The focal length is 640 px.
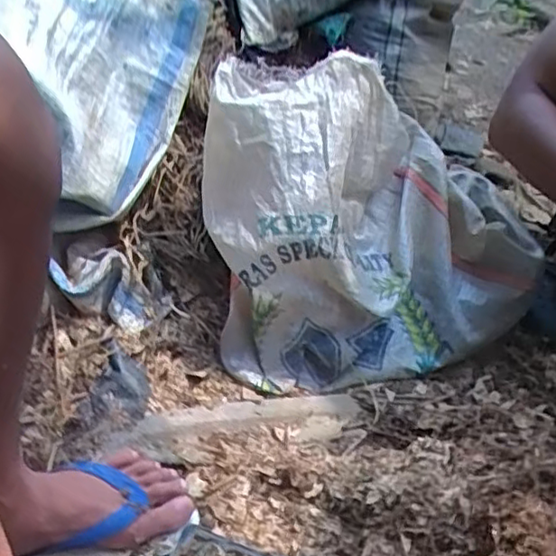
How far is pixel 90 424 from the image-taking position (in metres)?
0.766

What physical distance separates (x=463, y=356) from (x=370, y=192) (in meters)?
0.272

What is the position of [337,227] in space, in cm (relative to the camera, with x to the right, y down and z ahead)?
(7.5, -6.4, 81.4)

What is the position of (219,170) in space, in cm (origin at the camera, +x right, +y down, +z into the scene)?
(-7.7, -14.2, 85.4)

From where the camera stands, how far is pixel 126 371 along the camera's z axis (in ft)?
2.634

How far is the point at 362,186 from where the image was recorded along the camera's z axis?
922 mm

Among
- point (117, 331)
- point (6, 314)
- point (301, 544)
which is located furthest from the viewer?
point (117, 331)

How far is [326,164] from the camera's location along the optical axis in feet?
2.682

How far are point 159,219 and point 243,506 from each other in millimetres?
449

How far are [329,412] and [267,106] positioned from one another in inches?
15.79

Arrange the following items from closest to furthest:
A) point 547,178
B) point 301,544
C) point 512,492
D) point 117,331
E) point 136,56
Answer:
point 512,492
point 301,544
point 547,178
point 117,331
point 136,56

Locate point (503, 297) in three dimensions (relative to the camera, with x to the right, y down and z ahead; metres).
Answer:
(0.304, 0.026, 0.867)

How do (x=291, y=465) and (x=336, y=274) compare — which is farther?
(x=336, y=274)

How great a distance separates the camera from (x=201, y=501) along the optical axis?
70.4 cm

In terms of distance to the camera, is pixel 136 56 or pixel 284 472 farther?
pixel 136 56

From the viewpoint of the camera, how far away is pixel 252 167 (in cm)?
82.0

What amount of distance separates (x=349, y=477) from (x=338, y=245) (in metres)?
0.285

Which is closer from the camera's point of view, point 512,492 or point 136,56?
point 512,492

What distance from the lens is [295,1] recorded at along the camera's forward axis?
1278 mm

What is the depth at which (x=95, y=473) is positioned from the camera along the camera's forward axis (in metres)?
0.662

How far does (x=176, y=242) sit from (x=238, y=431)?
31.7cm

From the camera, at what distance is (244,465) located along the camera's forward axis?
73.3 cm
